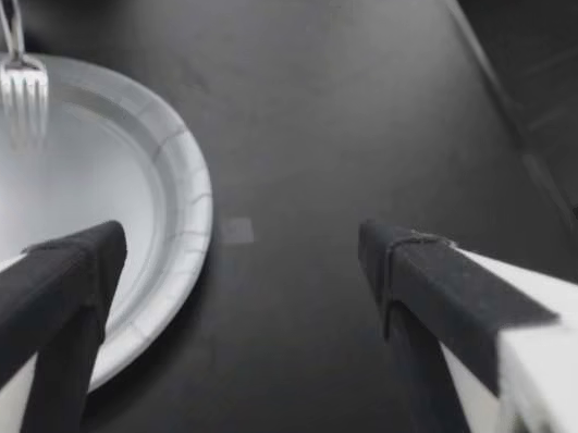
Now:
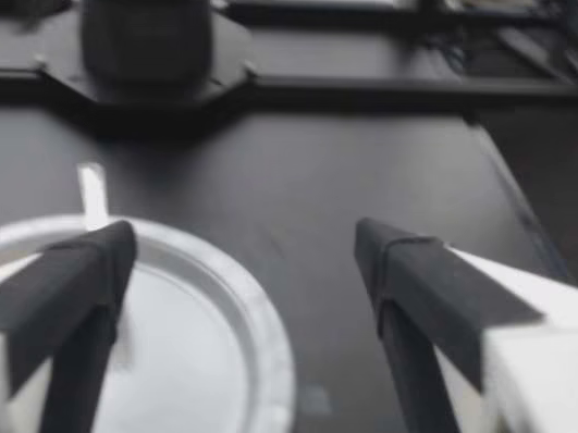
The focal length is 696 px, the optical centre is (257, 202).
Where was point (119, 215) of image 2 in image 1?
[30, 57]
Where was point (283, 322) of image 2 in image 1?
[210, 158]
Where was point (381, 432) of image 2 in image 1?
[312, 260]
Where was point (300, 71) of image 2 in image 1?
out of view
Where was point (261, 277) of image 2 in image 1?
[187, 114]
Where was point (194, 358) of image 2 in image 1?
[116, 199]
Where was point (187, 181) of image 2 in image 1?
[105, 17]
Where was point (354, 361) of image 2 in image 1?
[284, 193]
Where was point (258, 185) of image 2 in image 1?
[182, 18]
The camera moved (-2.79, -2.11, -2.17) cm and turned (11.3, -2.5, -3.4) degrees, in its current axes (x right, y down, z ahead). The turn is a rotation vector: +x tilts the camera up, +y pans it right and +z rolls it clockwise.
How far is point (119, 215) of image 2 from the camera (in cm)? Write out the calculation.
Match in image 1: (30, 57)
Lens distortion: small
Without the rotation = (30, 57) rotated by (-11.3, 2.5, 3.4) degrees = (73, 185)
Disparity in x = 73 - 119 = -46 px
Pixels from centre = 73 - 257 = -184 px
Depth = (focal length * move right - pixels from centre * move ahead) / disparity = (696 * (-2.79) - (-184) * (-2.17)) / (-46) = (-1941.84 - 399.28) / (-46) = -2341.12 / (-46) = 50.9 cm
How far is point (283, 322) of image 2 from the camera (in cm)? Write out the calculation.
Match in image 1: (210, 158)
Lens distortion: small
Without the rotation = (210, 158) rotated by (-11.3, 2.5, 3.4) degrees = (239, 294)
Disparity in x = 239 - 283 = -44 px
Pixels from centre = 239 - 257 = -18 px
Depth = (focal length * move right - pixels from centre * move ahead) / disparity = (696 * (-2.79) - (-18) * (-2.17)) / (-44) = (-1941.84 - 39.06) / (-44) = -1980.9 / (-44) = 45.0 cm
